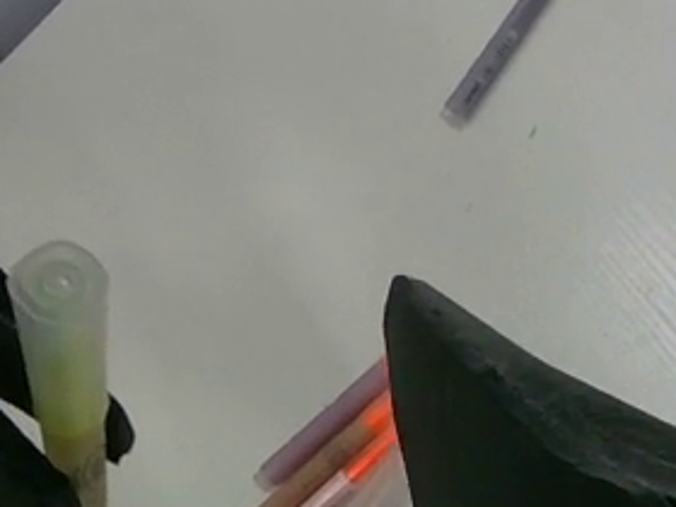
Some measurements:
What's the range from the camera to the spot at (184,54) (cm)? 59 cm
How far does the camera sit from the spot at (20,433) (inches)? 7 in
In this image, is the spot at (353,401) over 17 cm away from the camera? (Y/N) Y
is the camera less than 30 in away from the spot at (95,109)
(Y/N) Y
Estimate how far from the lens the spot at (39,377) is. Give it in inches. 6 in
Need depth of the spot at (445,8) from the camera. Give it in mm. 490 mm
